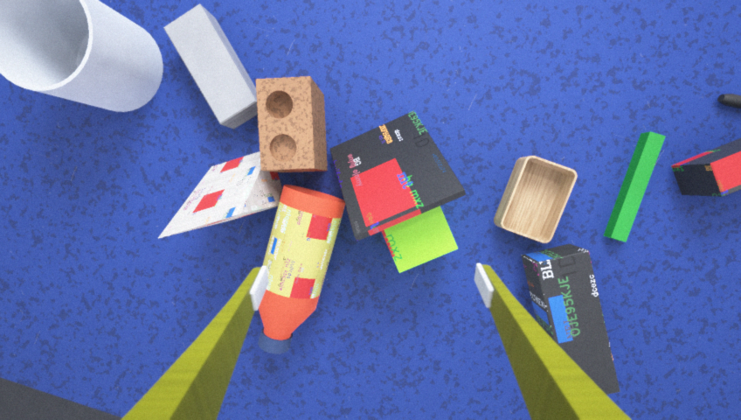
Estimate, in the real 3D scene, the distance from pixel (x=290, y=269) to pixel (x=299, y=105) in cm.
roughly 13.7cm
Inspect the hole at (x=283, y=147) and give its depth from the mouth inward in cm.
roughly 0.7cm
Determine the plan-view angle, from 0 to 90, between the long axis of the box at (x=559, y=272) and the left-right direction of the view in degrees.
roughly 75 degrees
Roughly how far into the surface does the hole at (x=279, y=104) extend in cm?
roughly 1.4cm
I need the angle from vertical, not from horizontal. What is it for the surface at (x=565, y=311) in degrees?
roughly 90 degrees
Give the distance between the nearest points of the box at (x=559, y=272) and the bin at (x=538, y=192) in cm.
roughly 1.2cm
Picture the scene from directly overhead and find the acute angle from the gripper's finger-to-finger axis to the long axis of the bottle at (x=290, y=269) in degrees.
roughly 73 degrees
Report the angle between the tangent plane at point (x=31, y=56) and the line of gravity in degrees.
roughly 0 degrees
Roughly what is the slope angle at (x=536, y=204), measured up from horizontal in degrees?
roughly 0 degrees
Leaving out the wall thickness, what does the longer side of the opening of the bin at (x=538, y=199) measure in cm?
roughly 6.8cm
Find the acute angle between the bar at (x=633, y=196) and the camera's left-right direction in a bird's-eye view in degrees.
roughly 73 degrees
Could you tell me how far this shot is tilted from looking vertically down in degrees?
roughly 5 degrees
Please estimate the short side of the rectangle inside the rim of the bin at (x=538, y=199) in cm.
roughly 4.5cm
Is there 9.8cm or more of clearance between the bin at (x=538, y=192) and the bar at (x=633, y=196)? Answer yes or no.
no
